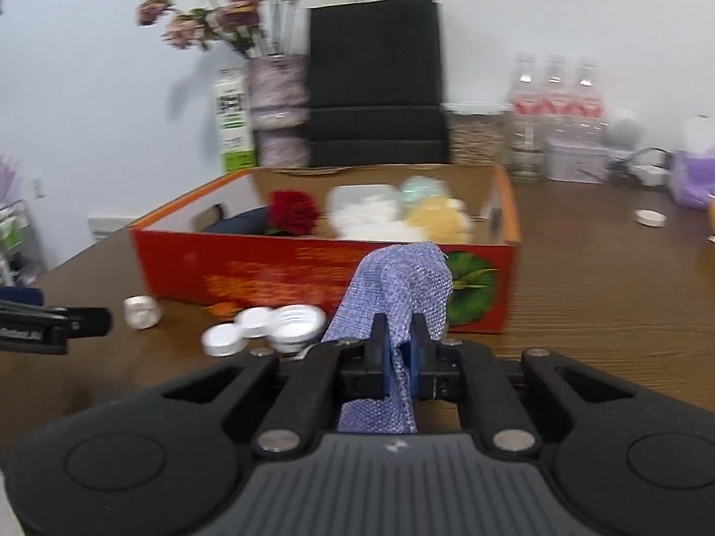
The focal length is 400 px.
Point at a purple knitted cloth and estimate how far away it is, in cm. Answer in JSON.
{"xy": [398, 282], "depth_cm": 15.7}
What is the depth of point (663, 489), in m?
0.037
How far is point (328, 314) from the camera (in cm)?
29.1
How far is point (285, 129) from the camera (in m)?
0.743
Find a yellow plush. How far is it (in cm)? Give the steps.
Pixel: (440, 217)
Edge pixels: (404, 219), (469, 219)
Span in pixels = 469 − 404 = 65 px
True span ≈ 5.5 cm
Depth = focal length × true span / span in pixels = 400 × 5.5 / 65 = 33.8 cm
